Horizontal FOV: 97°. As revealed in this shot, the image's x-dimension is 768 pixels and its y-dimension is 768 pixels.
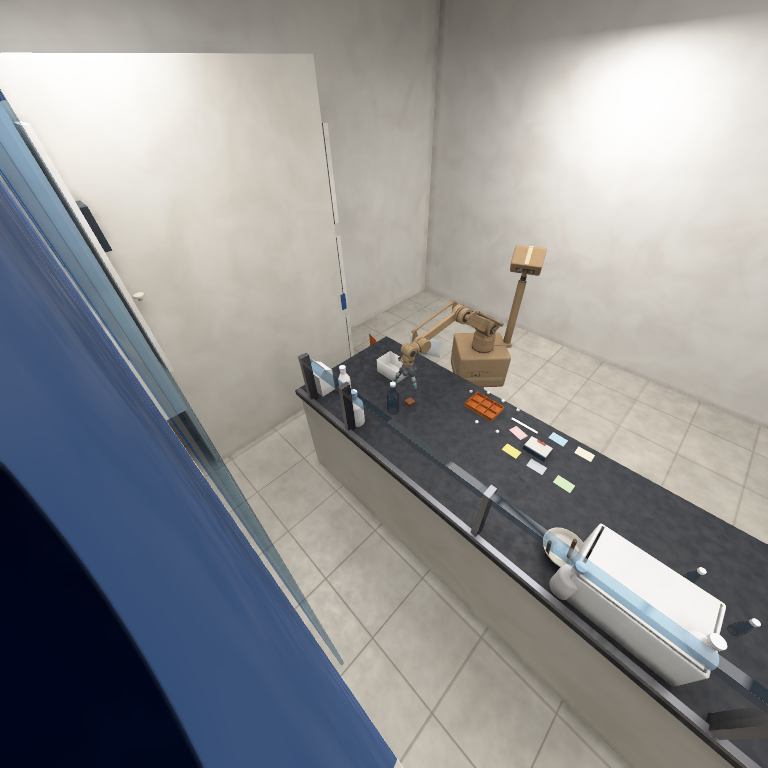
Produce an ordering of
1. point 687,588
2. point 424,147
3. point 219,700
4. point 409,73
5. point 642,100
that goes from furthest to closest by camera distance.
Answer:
1. point 424,147
2. point 409,73
3. point 642,100
4. point 687,588
5. point 219,700

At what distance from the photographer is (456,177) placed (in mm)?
3945

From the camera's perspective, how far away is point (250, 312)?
2492 mm

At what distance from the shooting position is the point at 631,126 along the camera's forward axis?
2700 millimetres

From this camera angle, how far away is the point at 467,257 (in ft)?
14.335

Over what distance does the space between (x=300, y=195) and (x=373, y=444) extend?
1.779 meters

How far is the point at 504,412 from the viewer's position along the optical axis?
2.135m

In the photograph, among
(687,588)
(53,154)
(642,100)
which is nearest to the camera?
(687,588)

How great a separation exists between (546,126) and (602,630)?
381.4 cm

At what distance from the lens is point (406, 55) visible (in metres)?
3.216

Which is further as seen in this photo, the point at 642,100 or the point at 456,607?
the point at 642,100

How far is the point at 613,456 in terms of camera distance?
112.88 inches

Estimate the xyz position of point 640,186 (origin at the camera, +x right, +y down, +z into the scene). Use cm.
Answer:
(215.2, -165.7, 283.9)

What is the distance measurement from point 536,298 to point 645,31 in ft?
7.133

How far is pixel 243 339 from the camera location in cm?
255.5

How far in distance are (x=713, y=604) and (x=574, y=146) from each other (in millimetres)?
3472

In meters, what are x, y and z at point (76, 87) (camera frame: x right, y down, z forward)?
(-1.307, -1.260, 1.438)

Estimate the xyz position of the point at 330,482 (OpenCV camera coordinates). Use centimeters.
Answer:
(-43.7, 80.5, 276.5)

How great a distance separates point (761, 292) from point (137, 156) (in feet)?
14.086

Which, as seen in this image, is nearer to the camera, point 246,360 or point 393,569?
point 393,569

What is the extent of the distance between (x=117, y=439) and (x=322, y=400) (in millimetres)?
2258

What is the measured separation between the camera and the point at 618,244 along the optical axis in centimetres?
314.7

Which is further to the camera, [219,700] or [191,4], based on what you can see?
[191,4]
